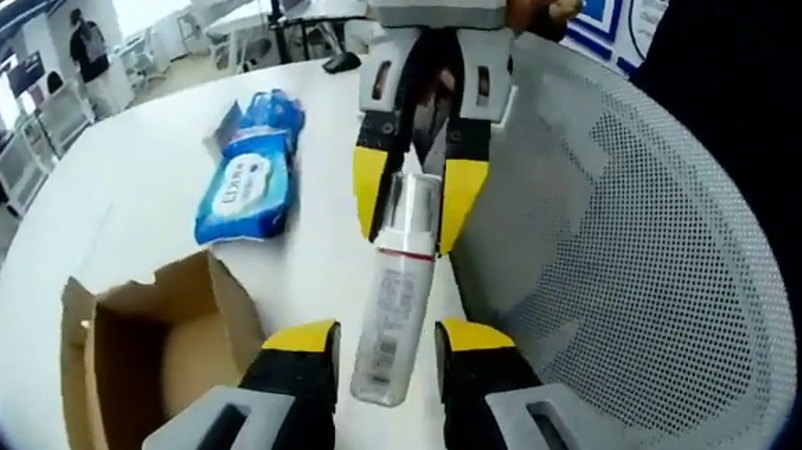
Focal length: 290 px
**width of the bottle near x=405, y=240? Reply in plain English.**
Just about 1.0 inches.

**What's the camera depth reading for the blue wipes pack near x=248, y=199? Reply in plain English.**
Depth: 12.5 inches.

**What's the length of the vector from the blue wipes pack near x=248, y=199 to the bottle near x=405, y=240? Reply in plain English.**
Estimated: 10.0 inches.

